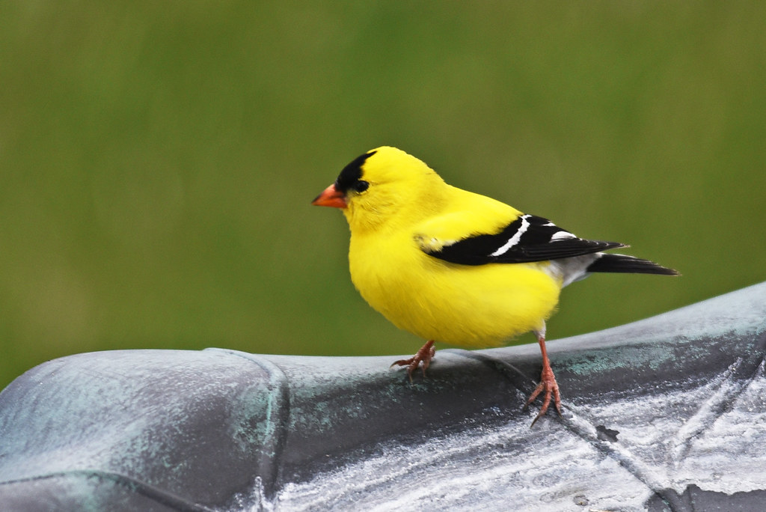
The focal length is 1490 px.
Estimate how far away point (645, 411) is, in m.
0.44
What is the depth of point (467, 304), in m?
0.45
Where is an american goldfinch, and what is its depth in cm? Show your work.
Pixel: (458, 260)
Edges: (318, 198), (676, 272)
Size in pixels = sqrt((676 - 318)^2 + (272 - 198)^2) = 366 px
Physical size: about 11.4 cm
Distance from the camera = focal length * physical size / size in pixels = 1490 * 11.4 / 366 = 46.4 cm
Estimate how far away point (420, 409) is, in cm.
43.1
